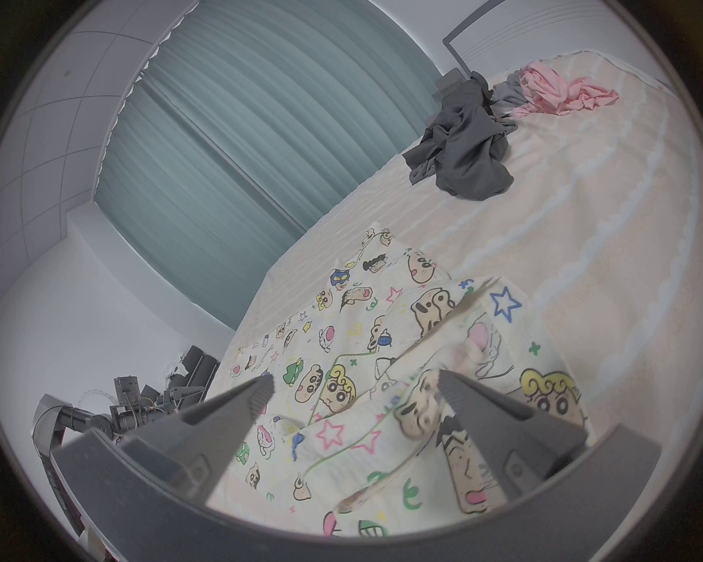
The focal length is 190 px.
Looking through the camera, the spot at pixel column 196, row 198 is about 50.8 inches away.
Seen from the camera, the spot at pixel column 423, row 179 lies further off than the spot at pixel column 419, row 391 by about 12.1 inches.
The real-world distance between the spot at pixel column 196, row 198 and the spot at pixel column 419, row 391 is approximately 79.1 inches.
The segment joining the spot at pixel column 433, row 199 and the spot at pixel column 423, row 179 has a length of 6.0 inches.
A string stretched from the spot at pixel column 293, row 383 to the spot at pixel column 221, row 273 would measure 77.9 inches.
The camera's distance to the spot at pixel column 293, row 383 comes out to 9.5 inches.
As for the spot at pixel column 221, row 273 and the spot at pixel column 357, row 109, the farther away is the spot at pixel column 221, row 273.
